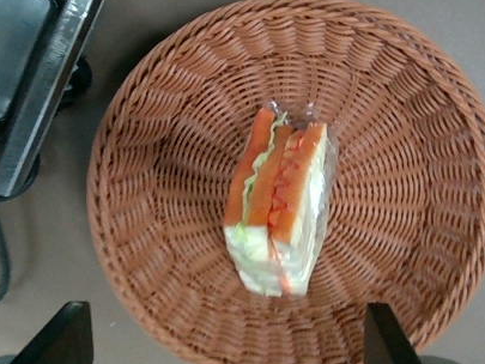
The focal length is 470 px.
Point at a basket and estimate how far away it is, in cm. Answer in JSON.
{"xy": [416, 198], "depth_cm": 36.4}
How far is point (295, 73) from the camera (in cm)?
34.6
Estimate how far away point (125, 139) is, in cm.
32.8
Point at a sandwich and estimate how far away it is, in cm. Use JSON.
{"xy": [276, 218], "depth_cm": 25.2}
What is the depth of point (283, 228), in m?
0.247
